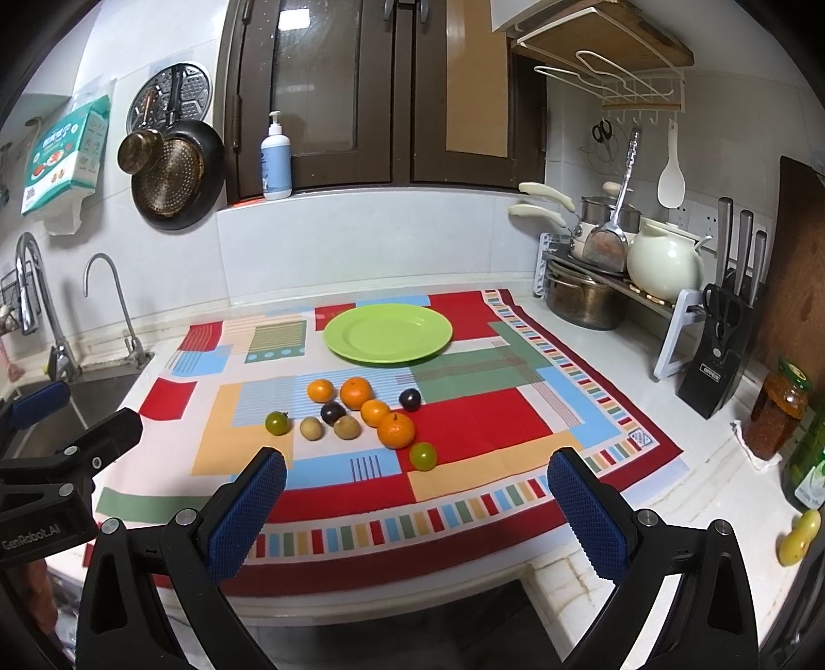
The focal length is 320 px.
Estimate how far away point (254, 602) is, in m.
0.172
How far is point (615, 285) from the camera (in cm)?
49.6
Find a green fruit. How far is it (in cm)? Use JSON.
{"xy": [422, 454], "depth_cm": 30.5}
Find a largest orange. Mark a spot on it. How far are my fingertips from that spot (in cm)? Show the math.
Where the fingertips would meet: at (419, 442), depth ≈ 12.9 cm
Largest orange: at (396, 429), depth ≈ 32.4 cm
Ahead = object depth - fingertip depth = 32.4 - 12.9 = 19.5 cm
Right of the fingertips ≈ -2.2 cm
Down from the fingertips ≈ 4.1 cm
Distance = √(ahead² + right² + down²) = √(19.5² + (-2.2)² + 4.1²) = 20.0 cm
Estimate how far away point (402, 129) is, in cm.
56.5
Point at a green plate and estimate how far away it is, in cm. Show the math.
Location: (370, 333)
Opposite edges: (323, 333), (451, 333)
Size in the image = 451 - 323 = 128 px
Actual size ≈ 22.0 cm
Distance = focal length × actual size / size in the image = 320 × 22.0 / 128 = 55.0 cm
